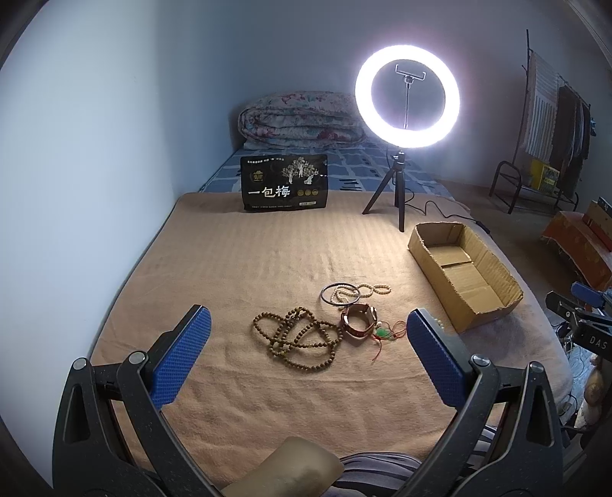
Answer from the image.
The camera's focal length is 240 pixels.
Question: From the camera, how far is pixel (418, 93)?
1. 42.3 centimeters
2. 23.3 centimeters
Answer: 1

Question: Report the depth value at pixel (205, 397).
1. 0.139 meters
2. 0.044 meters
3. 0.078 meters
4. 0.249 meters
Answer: 4

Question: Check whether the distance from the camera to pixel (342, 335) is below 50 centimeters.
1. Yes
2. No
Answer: 1

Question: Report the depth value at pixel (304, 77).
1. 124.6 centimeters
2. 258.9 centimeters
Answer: 1

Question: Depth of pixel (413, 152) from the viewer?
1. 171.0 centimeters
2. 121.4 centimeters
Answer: 1

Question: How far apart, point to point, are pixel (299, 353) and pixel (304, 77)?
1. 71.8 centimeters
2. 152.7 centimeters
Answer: 2

